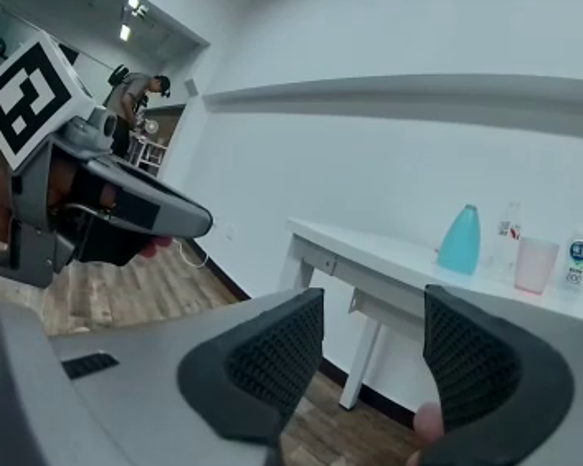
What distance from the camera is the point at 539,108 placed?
1.791 ft

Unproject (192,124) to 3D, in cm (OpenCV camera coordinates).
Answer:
(-109.3, -105.8, 251.6)

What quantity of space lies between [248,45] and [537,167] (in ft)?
8.03

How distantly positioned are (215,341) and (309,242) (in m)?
0.46

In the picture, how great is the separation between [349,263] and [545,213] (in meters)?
0.76

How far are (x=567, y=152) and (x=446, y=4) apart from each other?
918mm

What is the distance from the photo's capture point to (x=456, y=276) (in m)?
0.37

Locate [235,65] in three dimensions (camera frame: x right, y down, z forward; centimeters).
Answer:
(-61.8, -148.3, 204.1)

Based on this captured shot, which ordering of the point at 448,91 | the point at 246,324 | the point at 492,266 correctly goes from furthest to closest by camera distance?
the point at 448,91
the point at 492,266
the point at 246,324

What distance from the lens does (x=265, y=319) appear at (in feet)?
0.30

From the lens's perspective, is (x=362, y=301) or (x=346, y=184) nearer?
(x=362, y=301)

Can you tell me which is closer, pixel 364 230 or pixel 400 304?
pixel 400 304

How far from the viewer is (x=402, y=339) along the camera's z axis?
935 mm

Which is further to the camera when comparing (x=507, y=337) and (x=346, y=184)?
(x=346, y=184)

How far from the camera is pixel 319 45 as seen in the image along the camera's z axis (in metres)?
1.27

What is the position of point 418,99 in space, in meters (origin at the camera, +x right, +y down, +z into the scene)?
(0.570, -0.614, 0.933)

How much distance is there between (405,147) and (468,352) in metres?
1.09

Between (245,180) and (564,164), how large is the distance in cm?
184.4

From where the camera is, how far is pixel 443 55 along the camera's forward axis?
28.05 inches

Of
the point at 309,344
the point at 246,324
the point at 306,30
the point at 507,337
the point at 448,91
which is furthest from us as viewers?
the point at 306,30

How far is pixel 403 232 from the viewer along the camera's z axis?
970 millimetres

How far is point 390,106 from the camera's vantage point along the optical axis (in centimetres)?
104.3

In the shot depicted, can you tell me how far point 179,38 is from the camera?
3.06 meters
